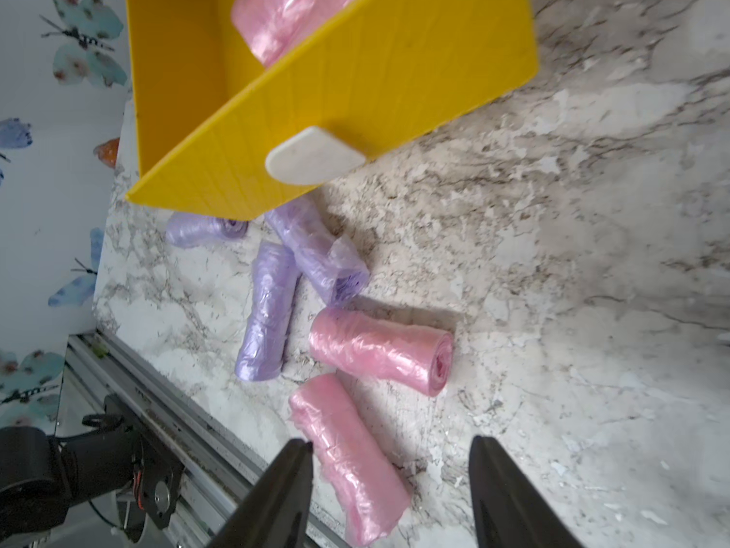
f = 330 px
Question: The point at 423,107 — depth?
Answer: 12.7 centimeters.

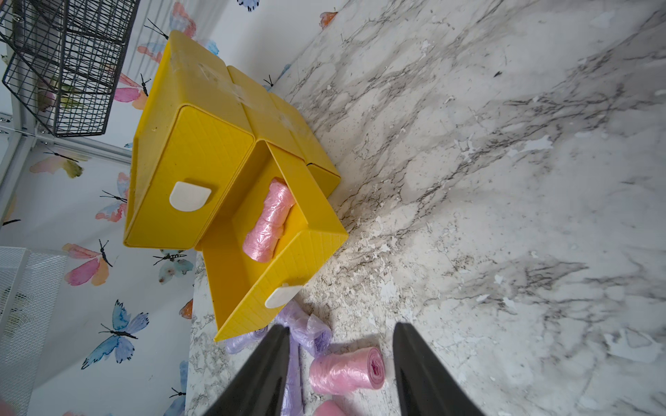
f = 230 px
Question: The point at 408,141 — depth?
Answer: 30.3 centimeters.

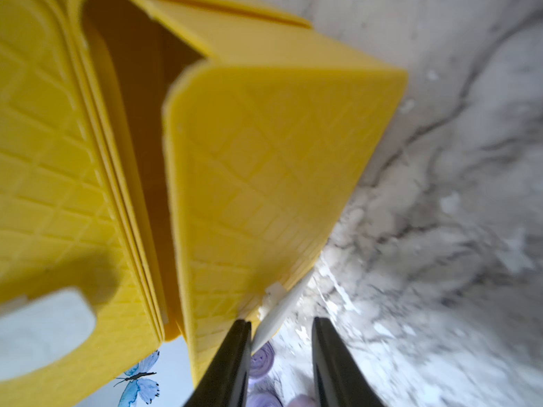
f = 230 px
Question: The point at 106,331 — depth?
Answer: 11.3 centimeters.

